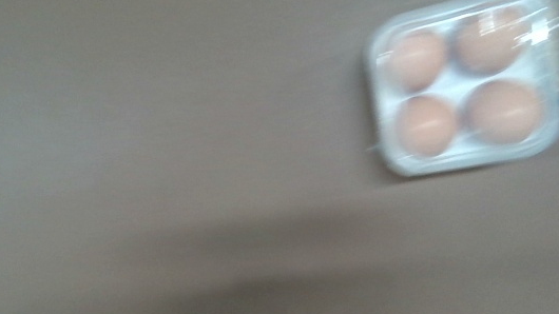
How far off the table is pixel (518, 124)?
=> Its height is 5.4 cm.
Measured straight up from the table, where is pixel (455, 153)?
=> It's 4.4 cm up.
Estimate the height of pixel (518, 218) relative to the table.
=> Its height is 0.0 cm.
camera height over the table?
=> It's 32.0 cm up.
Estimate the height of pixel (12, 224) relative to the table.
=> It's 0.0 cm up.
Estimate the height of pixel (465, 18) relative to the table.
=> Its height is 3.8 cm.
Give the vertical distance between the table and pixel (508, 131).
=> It's 5.3 cm up.
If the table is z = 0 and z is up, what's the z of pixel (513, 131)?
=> Its height is 5.3 cm.
